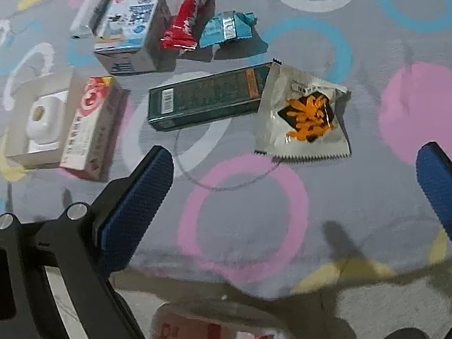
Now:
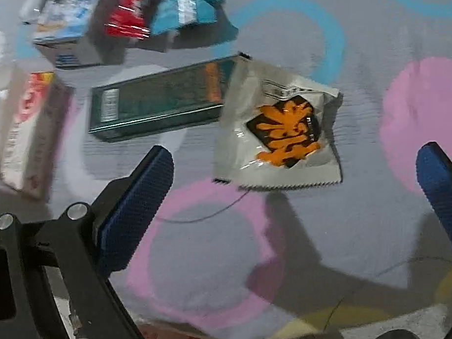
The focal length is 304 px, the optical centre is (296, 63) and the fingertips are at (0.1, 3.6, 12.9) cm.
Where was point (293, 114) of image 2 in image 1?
[313, 104]
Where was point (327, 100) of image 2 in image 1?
[338, 95]
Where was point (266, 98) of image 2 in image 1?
[292, 93]
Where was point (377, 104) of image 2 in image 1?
[376, 98]
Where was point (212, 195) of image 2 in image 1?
[251, 167]
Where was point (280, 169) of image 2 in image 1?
[304, 143]
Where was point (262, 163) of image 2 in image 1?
[290, 139]
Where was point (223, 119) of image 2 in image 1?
[261, 109]
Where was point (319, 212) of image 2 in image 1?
[333, 178]
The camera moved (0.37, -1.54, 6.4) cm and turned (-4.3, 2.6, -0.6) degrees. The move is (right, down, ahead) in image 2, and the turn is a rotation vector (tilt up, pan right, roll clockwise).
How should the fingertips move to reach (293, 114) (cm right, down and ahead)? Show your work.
Match in image 1: (313, 104)
Lens distortion: small
Without the rotation = (313, 104) rotated by (4.3, -2.6, 0.6) degrees = (299, 81)
Shift in y = 81 - 114 = -33 px
Pixels from centre = 81 - 63 = 18 px
Depth = (focal length * move down - pixels from centre * move ahead) / shift = (304 * (-1.54) - 18 * 6.4) / (-33) = (-468.16 - 115.2) / (-33) = -583.36 / (-33) = 17.7 cm
Right of the camera = (x - centre x) * depth / focal length = (293 - 296) * 17.7 / 304 = -0.2 cm
Down from the camera = (y - centre y) * depth / focal length = (114 - 63) * 17.7 / 304 = 3.0 cm
Offset = (right, down, depth) - fingertips = (-0.2, 3.0, 17.7) - (0.1, 3.6, 12.9) = (-0.3, -0.6, 4.8) cm
Would closing now pinch that exact spot? no
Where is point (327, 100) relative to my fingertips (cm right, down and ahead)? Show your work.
Match in image 1: (338, 95)
Lens distortion: small
Without the rotation = (338, 95) rotated by (4.3, -2.6, 0.6) degrees = (324, 72)
Shift in y = 72 - 100 = -28 px
Pixels from centre = 72 - 63 = 9 px
Depth = (focal length * move down - pixels from centre * move ahead) / shift = (304 * (-1.54) - 9 * 6.4) / (-28) = (-468.16 - 57.6) / (-28) = -525.76 / (-28) = 18.8 cm
Right of the camera = (x - centre x) * depth / focal length = (327 - 296) * 18.8 / 304 = 1.9 cm
Down from the camera = (y - centre y) * depth / focal length = (100 - 63) * 18.8 / 304 = 2.3 cm
Offset = (right, down, depth) - fingertips = (1.9, 2.3, 18.8) - (0.1, 3.6, 12.9) = (1.8, -1.3, 5.9) cm
Would closing now pinch that exact spot? no
